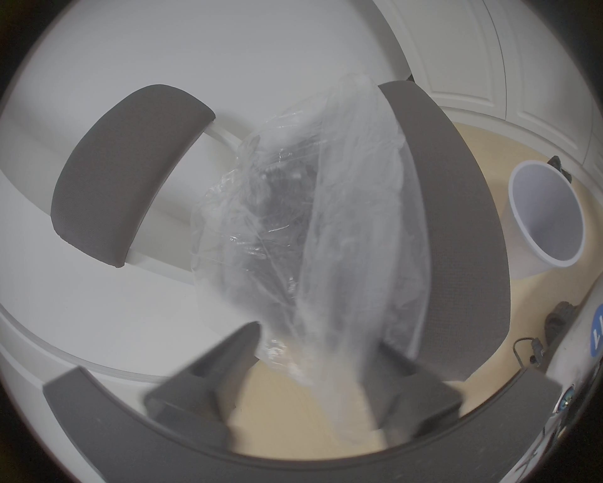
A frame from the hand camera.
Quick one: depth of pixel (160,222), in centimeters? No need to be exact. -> 37 cm
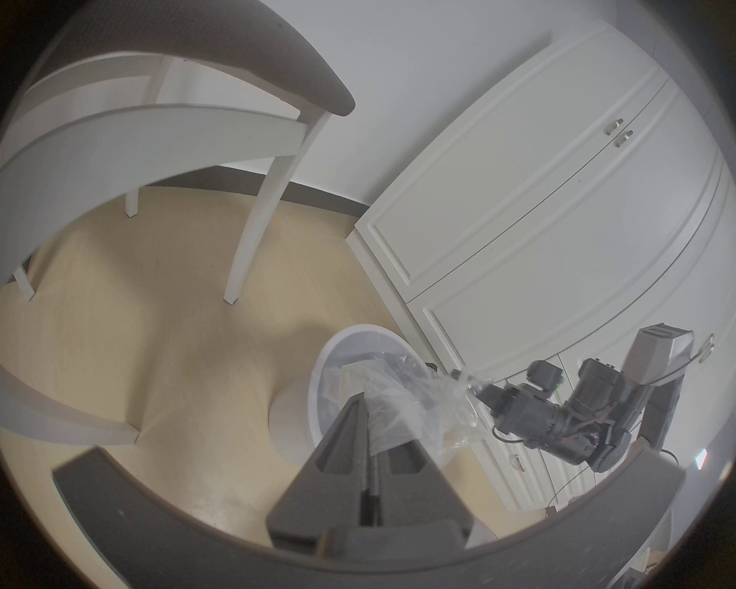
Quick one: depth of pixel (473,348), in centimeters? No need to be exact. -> 60 cm
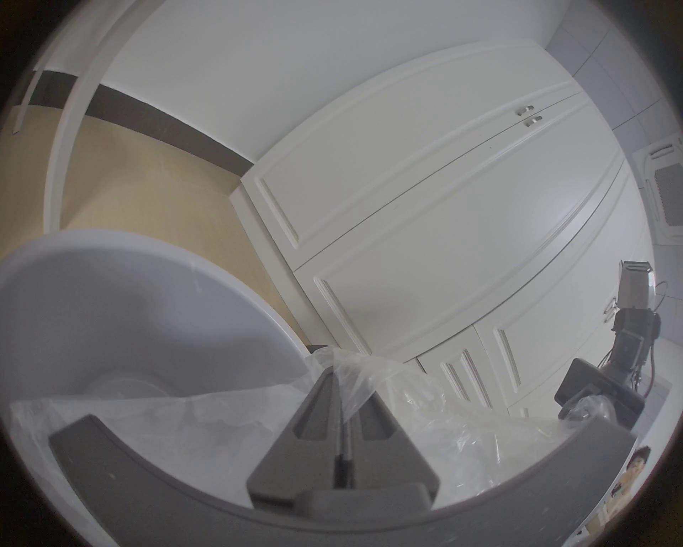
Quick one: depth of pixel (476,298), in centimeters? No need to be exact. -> 42 cm
